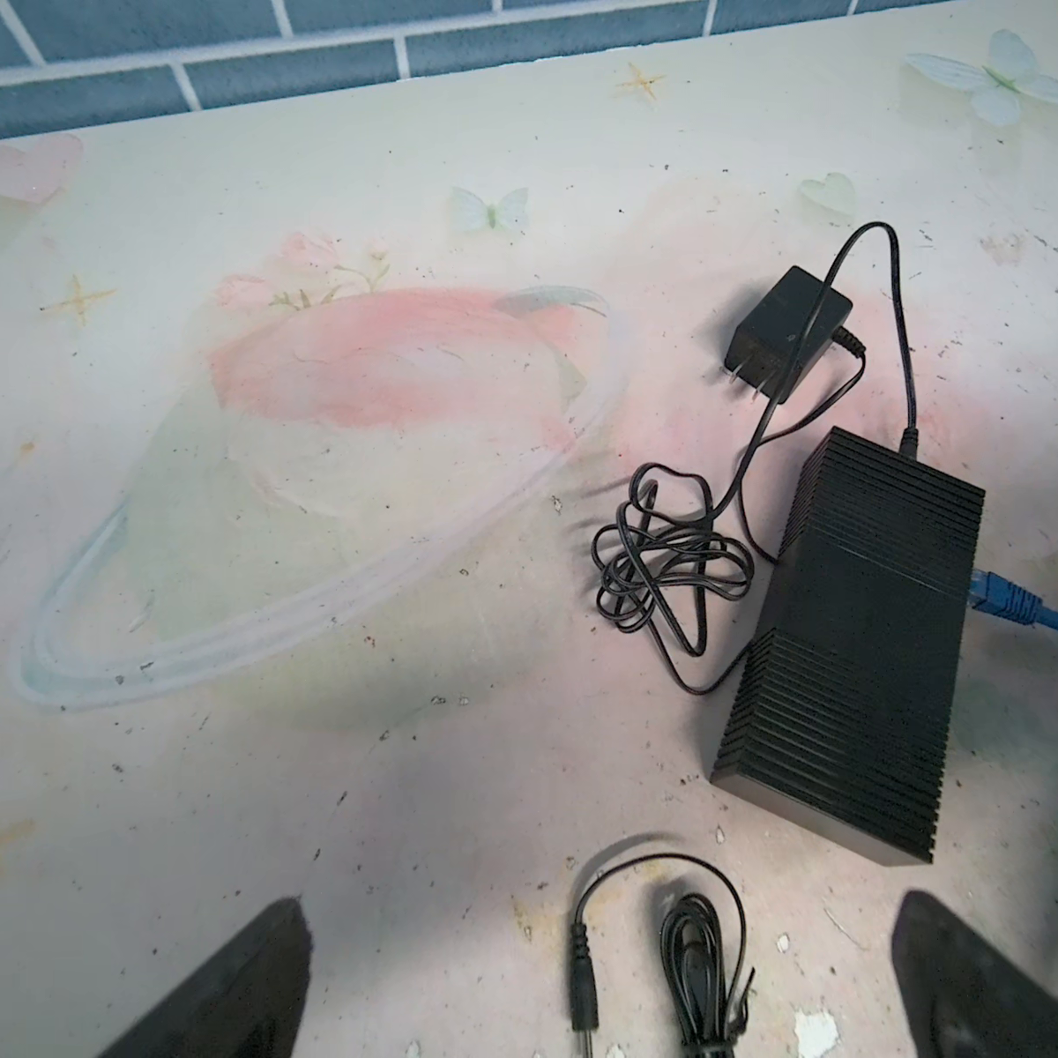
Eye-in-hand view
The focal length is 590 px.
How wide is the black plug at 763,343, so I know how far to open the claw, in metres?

0.035 m

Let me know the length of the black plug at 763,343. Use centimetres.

5.5 cm

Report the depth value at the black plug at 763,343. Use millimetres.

265 mm

